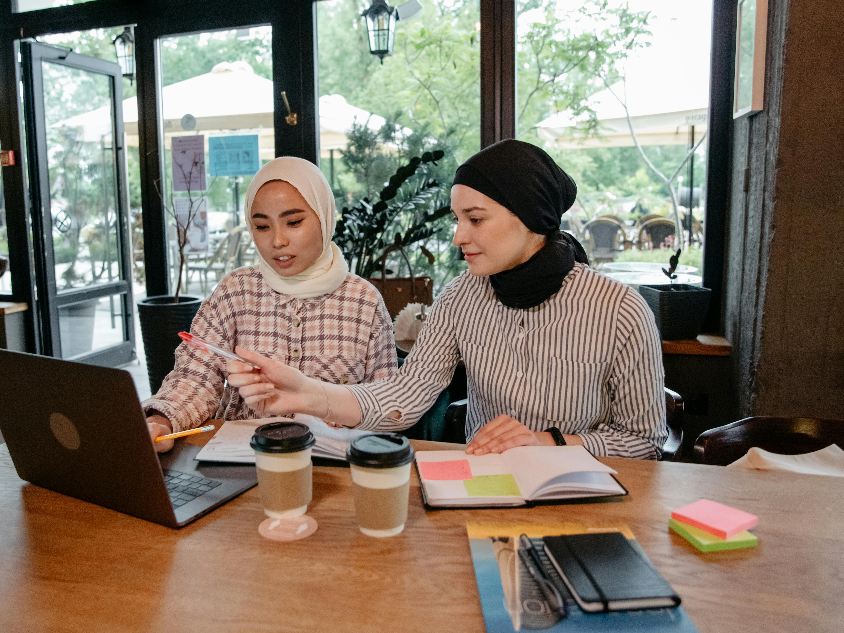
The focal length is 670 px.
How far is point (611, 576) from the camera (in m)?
0.78
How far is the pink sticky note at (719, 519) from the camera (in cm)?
92.6
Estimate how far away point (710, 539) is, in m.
0.90
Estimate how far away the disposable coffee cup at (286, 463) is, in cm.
96.0
